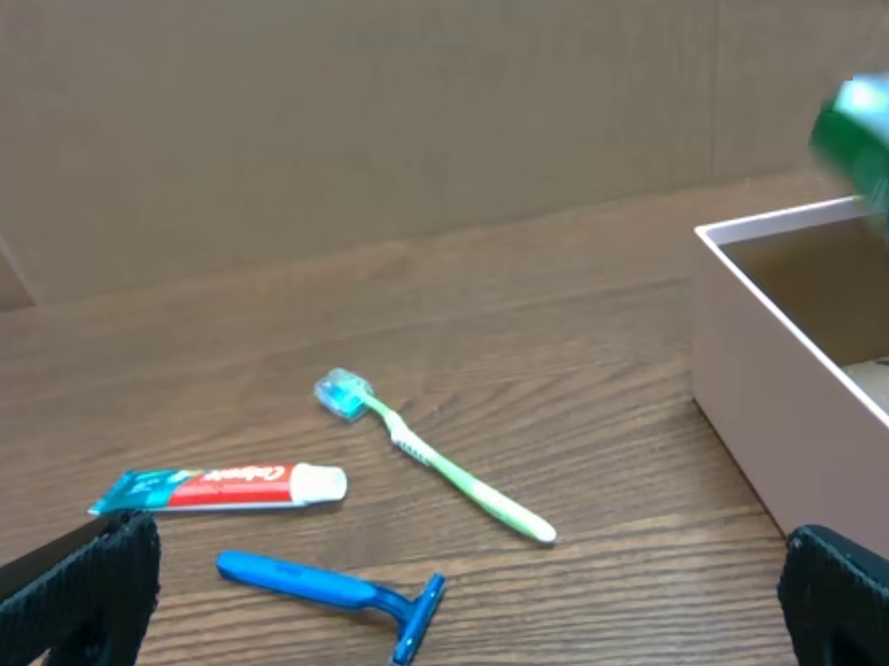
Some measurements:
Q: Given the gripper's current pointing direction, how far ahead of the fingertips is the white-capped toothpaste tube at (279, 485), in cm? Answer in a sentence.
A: The gripper's remaining advance to be level with the white-capped toothpaste tube at (279, 485) is 19.3 cm.
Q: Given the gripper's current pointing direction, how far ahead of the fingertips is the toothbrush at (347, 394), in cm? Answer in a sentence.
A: The gripper's remaining advance to be level with the toothbrush at (347, 394) is 27.1 cm.
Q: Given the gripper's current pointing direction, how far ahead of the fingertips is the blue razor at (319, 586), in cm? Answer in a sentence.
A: The gripper's remaining advance to be level with the blue razor at (319, 586) is 13.0 cm.
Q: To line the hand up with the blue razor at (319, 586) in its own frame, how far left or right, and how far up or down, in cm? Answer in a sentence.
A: Aligning the claw with the blue razor at (319, 586) in the end effector's frame takes 6.3 cm left and 15.6 cm down.
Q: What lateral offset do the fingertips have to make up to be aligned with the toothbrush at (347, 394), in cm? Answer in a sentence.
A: The sideways correction needed to align the end effector with the toothbrush at (347, 394) is 7.4 cm left.
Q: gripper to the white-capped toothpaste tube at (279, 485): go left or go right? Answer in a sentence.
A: In the photo, the white-capped toothpaste tube at (279, 485) is found to the left of the gripper.
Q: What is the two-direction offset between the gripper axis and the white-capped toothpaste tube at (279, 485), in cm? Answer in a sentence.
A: Aligning the claw with the white-capped toothpaste tube at (279, 485) in the end effector's frame takes 9.7 cm left and 15.4 cm down.
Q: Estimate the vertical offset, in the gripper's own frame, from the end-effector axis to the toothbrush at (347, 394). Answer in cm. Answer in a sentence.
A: The gripper's vertical error to the toothbrush at (347, 394), expressed in its own frame, is 14.9 cm down.
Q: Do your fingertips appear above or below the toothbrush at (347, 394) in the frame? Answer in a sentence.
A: The fingertips appear below the toothbrush at (347, 394) in the frame.
